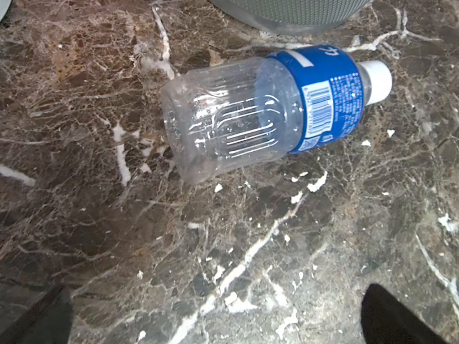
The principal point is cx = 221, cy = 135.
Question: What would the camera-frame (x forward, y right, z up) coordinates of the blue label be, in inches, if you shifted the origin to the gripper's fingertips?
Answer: (3.4, 2.7, 3.2)

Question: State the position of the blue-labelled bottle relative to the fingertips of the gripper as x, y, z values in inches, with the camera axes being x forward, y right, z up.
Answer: (2.9, 0.8, 2.4)

